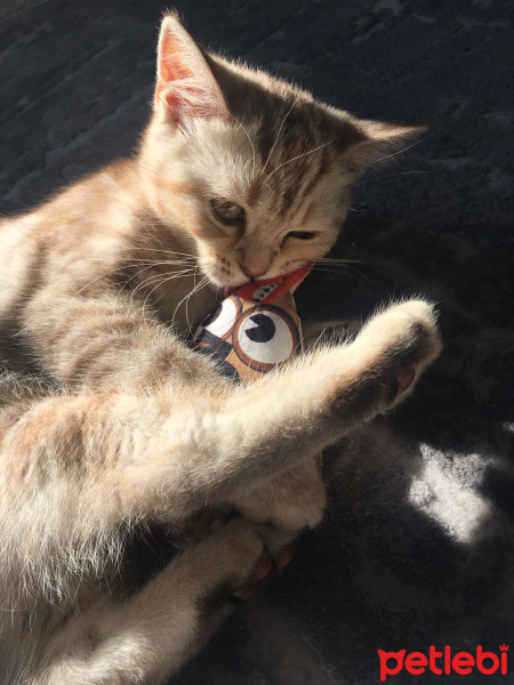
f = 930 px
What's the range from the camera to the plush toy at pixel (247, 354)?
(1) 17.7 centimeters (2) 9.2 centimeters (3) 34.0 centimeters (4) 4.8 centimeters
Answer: 3
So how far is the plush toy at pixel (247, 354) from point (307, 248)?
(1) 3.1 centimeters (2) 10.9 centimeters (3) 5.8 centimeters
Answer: 3
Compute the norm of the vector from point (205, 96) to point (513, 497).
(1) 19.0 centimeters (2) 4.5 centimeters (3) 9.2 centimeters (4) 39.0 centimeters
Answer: 1
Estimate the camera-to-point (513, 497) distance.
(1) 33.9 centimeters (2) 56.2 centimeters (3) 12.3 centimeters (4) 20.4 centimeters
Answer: 1
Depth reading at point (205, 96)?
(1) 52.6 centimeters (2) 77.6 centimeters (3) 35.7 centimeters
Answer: 3
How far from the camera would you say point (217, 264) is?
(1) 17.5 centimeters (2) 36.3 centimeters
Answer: 2
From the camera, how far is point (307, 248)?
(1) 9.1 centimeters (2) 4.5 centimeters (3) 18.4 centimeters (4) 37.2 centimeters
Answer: 4
